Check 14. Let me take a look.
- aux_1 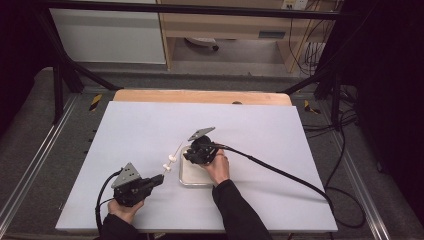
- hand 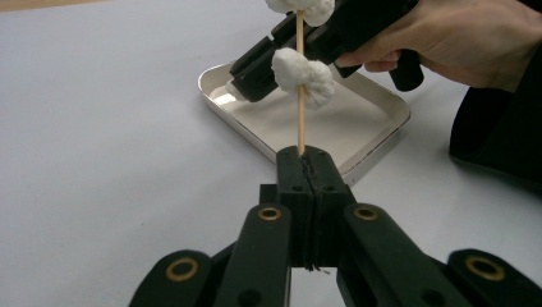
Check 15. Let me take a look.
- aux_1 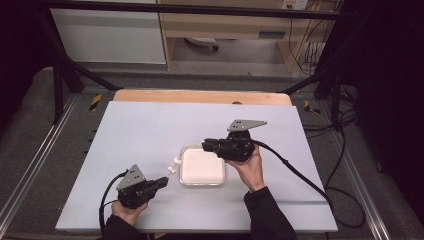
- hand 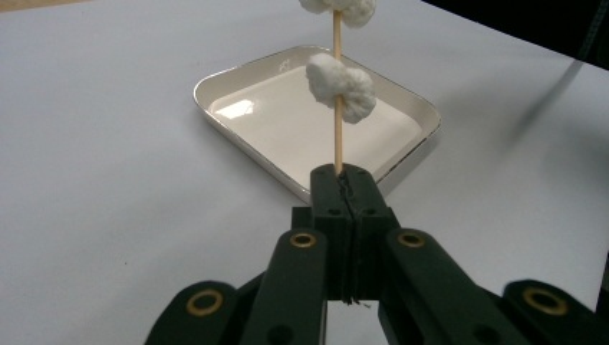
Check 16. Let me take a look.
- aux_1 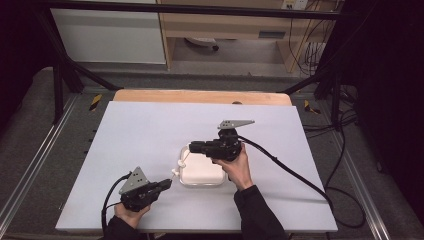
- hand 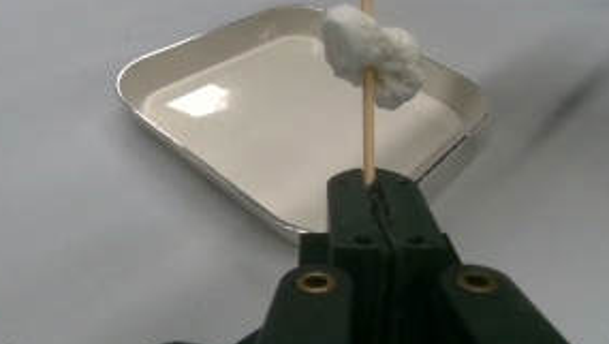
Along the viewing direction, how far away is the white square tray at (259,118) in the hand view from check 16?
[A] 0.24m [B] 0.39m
A

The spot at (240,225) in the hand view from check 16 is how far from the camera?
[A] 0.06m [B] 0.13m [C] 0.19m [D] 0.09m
C

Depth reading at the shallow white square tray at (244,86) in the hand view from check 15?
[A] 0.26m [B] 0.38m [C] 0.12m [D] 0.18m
A

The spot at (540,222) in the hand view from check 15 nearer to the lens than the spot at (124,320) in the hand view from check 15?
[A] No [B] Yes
A

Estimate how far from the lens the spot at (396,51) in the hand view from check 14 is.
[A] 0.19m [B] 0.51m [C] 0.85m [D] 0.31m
A

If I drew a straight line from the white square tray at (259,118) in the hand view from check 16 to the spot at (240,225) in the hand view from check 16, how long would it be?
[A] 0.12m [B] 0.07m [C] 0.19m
B

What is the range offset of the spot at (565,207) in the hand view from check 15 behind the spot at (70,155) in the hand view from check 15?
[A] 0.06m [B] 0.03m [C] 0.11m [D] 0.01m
B

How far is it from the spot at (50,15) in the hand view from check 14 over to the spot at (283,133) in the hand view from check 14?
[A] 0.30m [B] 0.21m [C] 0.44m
A

